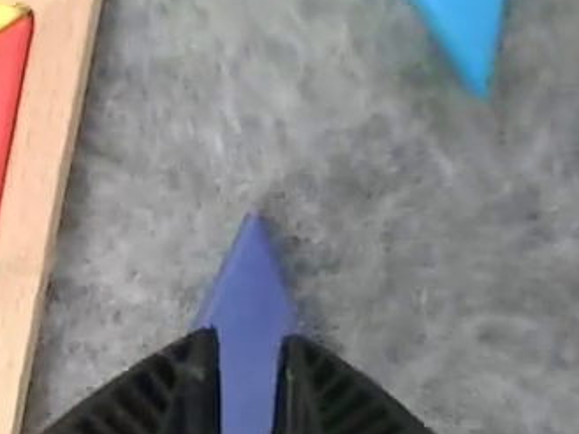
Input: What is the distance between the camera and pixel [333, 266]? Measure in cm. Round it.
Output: Approx. 16 centimetres
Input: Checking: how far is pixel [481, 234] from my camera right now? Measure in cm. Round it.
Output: Approx. 16 centimetres
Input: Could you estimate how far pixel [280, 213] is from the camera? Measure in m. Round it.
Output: Approx. 0.16 metres
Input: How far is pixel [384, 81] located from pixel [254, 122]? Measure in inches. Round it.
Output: Approx. 1 inch
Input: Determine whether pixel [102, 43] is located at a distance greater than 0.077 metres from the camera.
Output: Yep
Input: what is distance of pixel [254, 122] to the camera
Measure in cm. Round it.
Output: Approx. 16 centimetres
